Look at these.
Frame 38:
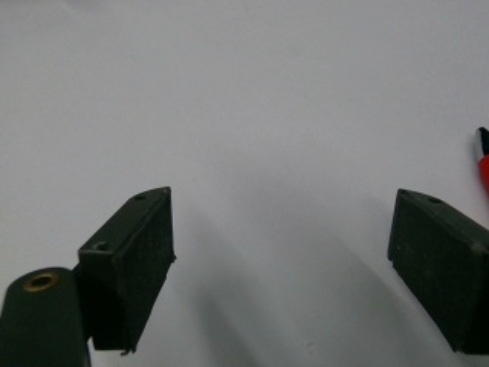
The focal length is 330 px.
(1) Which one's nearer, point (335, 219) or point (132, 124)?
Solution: point (335, 219)
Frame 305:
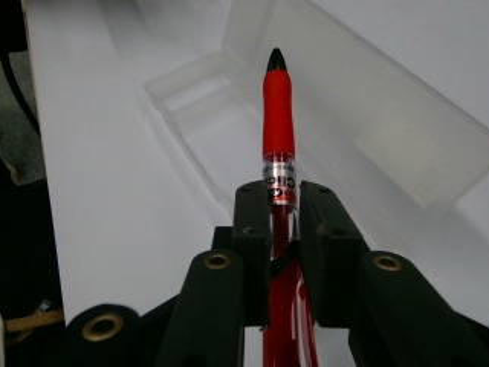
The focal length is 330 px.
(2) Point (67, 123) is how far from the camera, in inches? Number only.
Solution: 10.9
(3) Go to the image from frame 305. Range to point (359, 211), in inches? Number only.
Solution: 8.4
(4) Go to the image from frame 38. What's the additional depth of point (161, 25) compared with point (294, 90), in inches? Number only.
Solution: 2.2
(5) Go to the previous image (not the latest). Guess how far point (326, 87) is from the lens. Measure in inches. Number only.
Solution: 6.4
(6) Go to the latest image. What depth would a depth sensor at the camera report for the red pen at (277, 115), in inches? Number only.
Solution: 4.0
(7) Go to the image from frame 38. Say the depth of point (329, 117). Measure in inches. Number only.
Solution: 6.0
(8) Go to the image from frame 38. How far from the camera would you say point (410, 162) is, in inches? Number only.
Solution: 5.2
